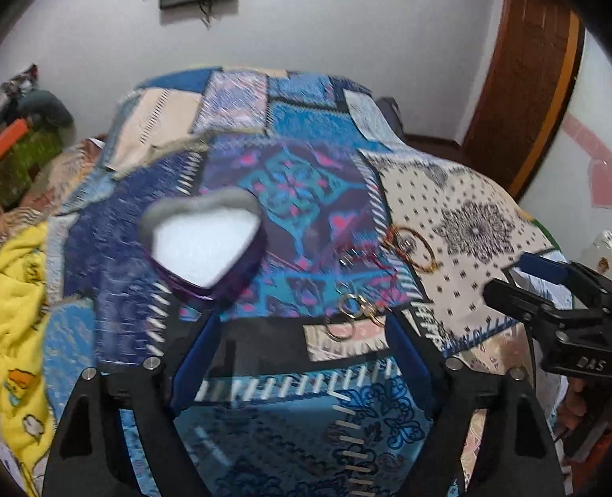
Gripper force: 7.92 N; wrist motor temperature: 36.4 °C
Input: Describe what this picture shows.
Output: A black and blue gripper reaches over a bed with a patchwork cover, on which lie a heart-shaped container with a white inside and some small jewellery-like rings and loops.
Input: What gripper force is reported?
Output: 7.92 N
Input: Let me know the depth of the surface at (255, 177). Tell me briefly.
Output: 245 mm, roughly.
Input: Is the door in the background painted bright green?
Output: No, it's brown.
